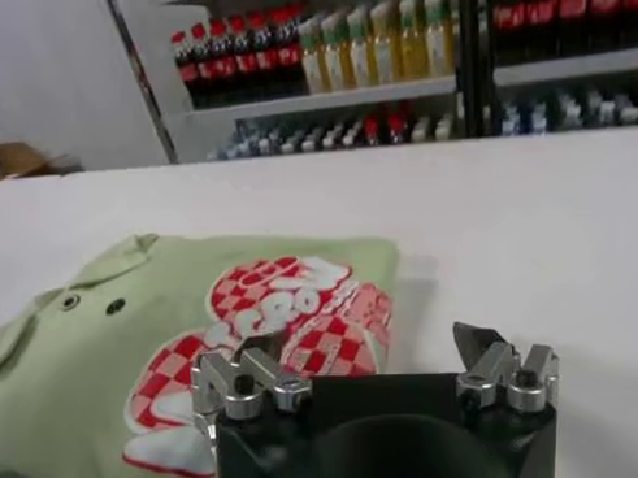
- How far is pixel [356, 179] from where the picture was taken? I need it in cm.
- 49.4 cm
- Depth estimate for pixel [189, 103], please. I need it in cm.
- 149.4 cm
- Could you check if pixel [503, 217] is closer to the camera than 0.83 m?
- yes
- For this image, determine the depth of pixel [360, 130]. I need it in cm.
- 143.1 cm
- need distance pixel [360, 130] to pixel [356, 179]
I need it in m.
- 0.987 m
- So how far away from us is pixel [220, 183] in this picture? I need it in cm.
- 58.3 cm
